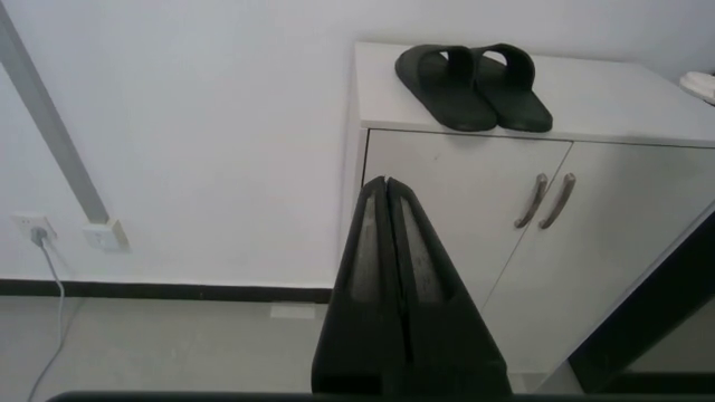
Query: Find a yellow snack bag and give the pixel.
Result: not in this picture
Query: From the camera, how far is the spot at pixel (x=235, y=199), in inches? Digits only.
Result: 34.2
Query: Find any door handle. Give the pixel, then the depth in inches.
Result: (x=534, y=202), 20.2 inches
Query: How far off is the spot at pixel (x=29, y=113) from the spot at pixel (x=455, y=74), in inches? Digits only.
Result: 31.6
